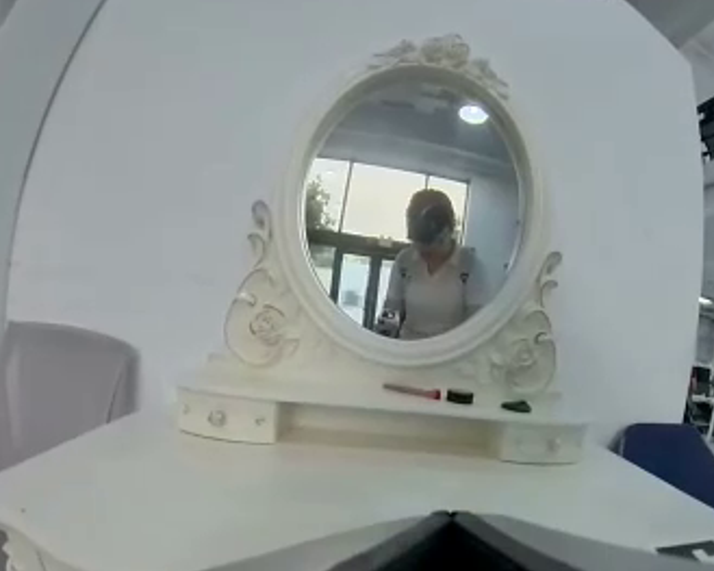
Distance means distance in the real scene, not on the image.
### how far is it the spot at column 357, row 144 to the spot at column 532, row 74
432 mm

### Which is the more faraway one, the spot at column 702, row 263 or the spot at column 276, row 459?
the spot at column 702, row 263

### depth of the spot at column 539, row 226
599 mm

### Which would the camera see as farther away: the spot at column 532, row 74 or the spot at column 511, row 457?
the spot at column 532, row 74

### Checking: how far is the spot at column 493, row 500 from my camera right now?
341 mm

